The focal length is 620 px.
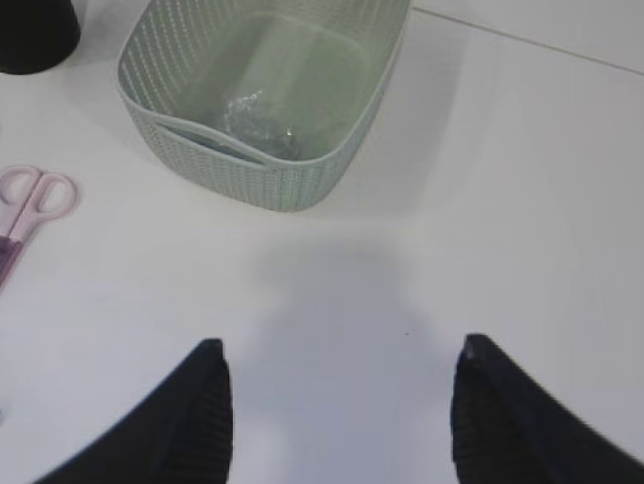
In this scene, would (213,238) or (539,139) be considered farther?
(539,139)

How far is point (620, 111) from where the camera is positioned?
517 mm

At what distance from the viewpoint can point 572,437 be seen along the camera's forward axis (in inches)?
3.20

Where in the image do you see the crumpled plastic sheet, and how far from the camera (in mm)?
(261, 124), 466 mm

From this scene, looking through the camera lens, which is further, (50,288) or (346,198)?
(346,198)

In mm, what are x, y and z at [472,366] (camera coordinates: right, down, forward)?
(25, 21, 103)

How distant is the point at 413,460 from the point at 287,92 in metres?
0.283

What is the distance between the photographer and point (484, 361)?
0.339 ft

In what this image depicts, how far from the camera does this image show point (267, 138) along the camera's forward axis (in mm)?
454

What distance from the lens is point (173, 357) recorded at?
39.4 cm

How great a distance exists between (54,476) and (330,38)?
48.2cm

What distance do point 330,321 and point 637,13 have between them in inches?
16.65

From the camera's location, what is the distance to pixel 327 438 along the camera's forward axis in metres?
0.381

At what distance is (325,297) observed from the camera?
420 millimetres

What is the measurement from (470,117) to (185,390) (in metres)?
0.445

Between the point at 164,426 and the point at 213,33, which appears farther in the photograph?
the point at 213,33

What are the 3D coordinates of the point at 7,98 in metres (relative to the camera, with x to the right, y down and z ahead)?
(-0.229, -0.105, 0.465)

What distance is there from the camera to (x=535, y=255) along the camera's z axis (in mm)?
449
